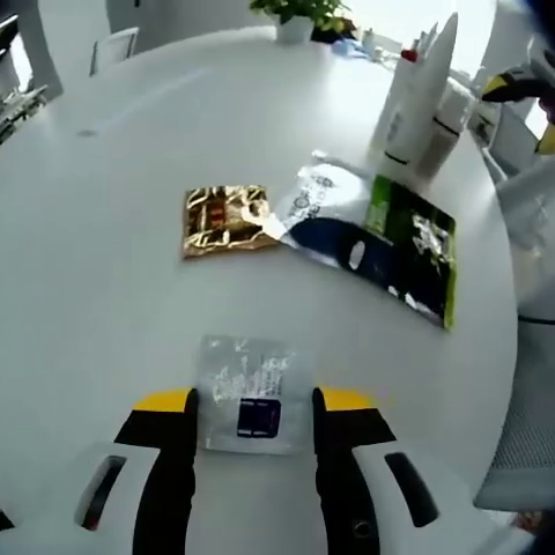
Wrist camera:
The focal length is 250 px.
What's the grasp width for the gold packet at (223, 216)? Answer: Roughly 6.1 centimetres.
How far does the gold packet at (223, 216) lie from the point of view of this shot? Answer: Roughly 16.9 centimetres.
